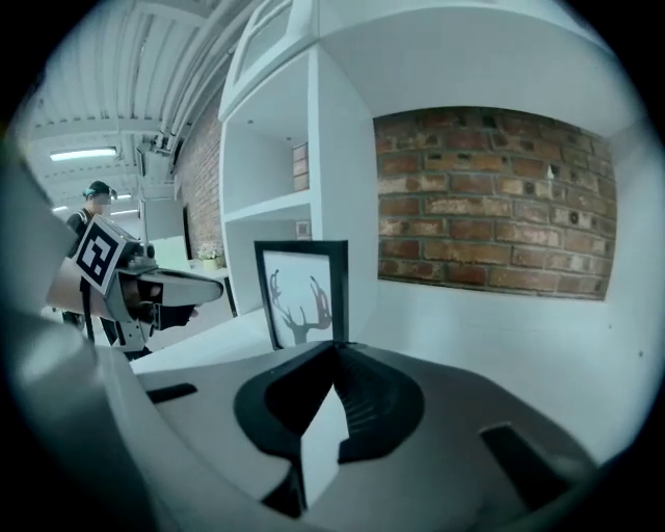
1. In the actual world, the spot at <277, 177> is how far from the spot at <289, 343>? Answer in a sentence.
The segment joining the spot at <277, 177> and the spot at <289, 343> has a length of 46.8 cm.
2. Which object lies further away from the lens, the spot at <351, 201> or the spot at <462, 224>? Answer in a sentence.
Of the spot at <351, 201> and the spot at <462, 224>, the one sitting further away is the spot at <462, 224>.
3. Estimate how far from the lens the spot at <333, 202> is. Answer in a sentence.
Measured from the camera, the spot at <333, 202> is 19.9 cm away.
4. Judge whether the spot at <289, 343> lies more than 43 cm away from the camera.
no
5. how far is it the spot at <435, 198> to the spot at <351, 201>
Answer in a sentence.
The 3D distance between the spot at <435, 198> and the spot at <351, 201> comes to 30.4 cm.
